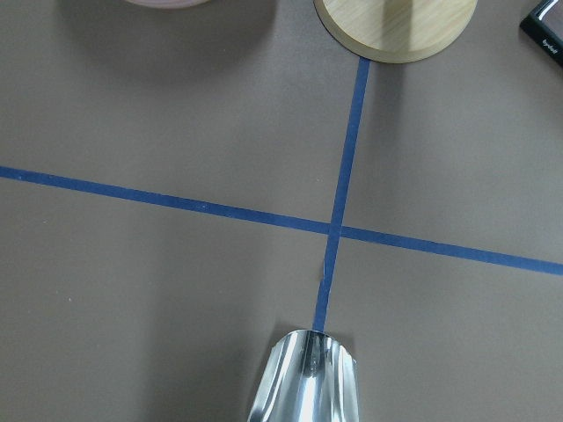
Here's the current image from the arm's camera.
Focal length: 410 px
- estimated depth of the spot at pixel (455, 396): 35 centimetres
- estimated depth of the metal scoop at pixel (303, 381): 33 centimetres
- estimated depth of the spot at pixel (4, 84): 37 centimetres
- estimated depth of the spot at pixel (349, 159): 37 centimetres
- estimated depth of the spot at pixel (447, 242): 36 centimetres
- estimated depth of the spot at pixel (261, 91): 37 centimetres
